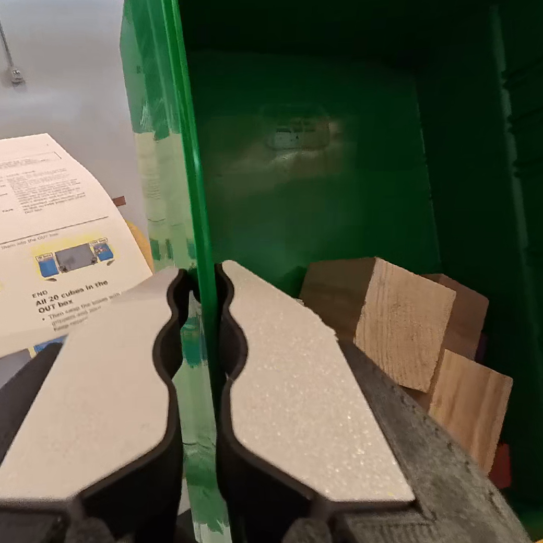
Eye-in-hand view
how far away is the point at (48, 417) from the camera in this shot
Reply in plain English. Answer: 6.8 cm from the camera.
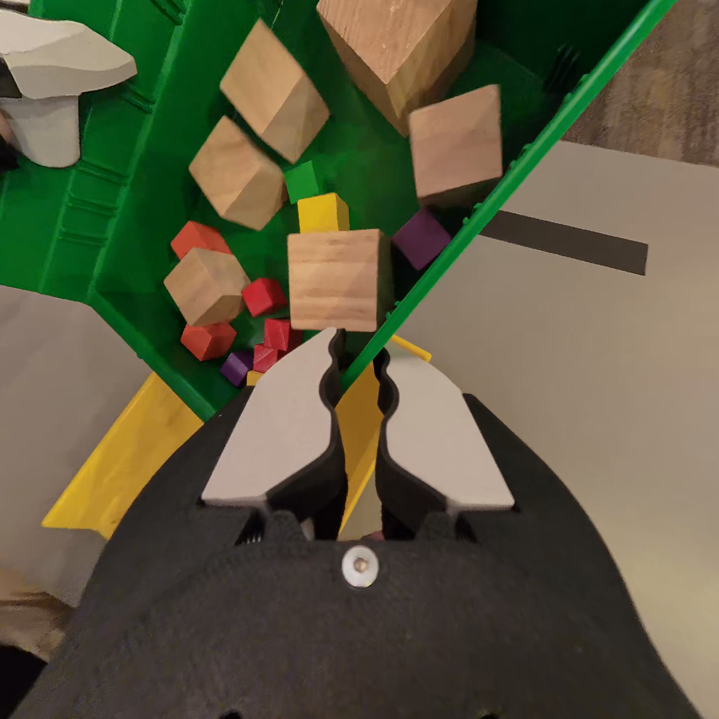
how far away is the point at (642, 571) from the camera in this shot
Reply in plain English. Answer: 29.0 cm from the camera.
